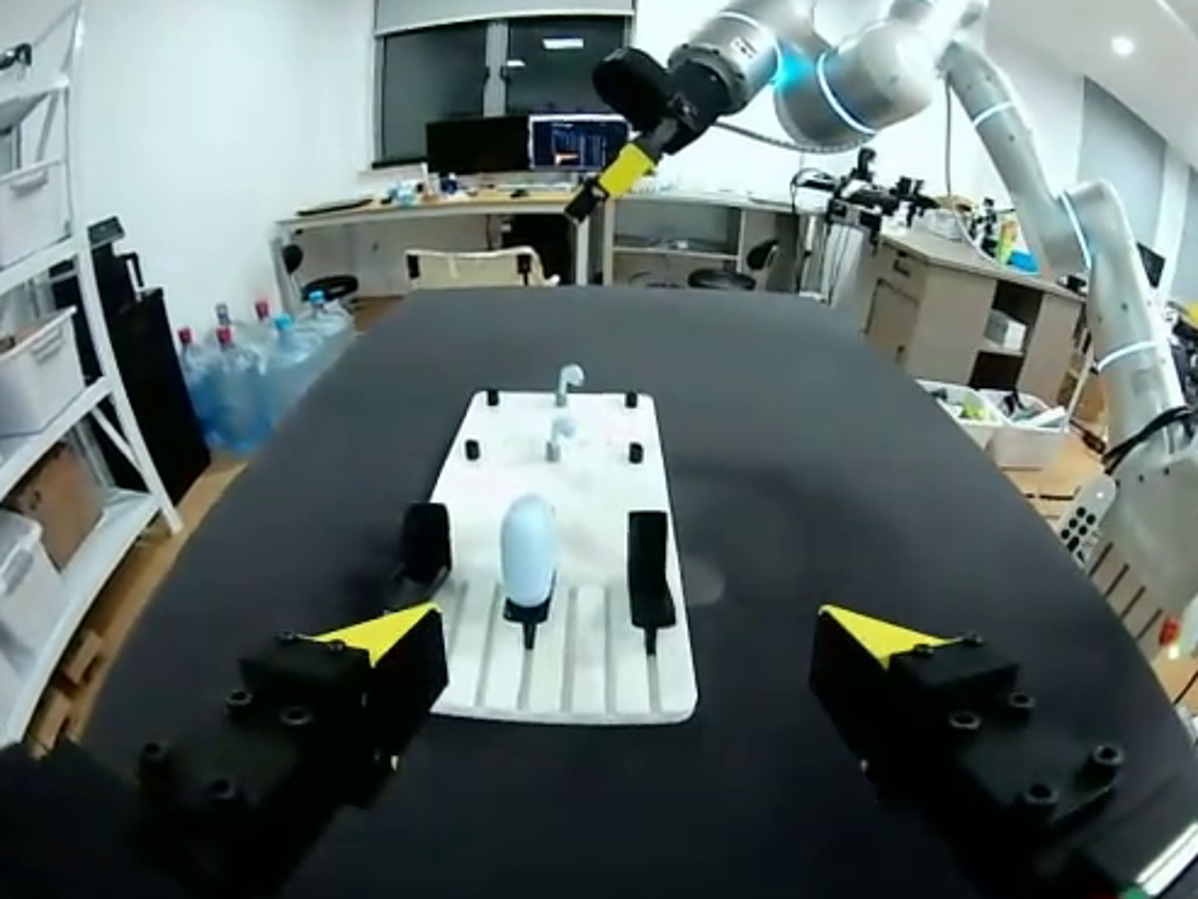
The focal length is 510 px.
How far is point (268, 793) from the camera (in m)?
0.042
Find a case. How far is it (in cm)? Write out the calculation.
Position in the image: (528, 550)
Edges: (529, 494), (529, 611)
Size in the image = 611 - 494 = 117 px
True size ≈ 5.5 cm
Depth = focal length * true size / size in the image = 510 * 5.5 / 117 = 24.0 cm
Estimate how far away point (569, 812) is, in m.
0.163
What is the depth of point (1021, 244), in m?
1.914
